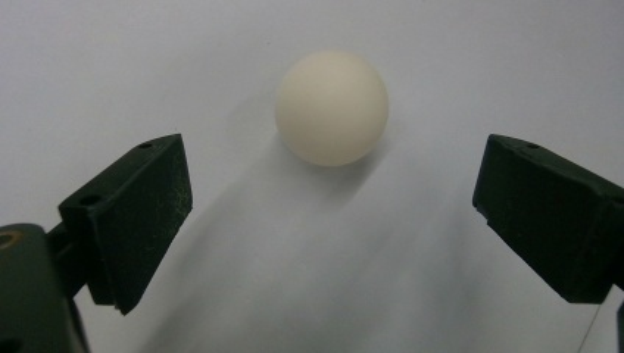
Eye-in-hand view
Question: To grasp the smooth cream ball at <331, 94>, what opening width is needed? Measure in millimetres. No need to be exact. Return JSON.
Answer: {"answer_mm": 37}

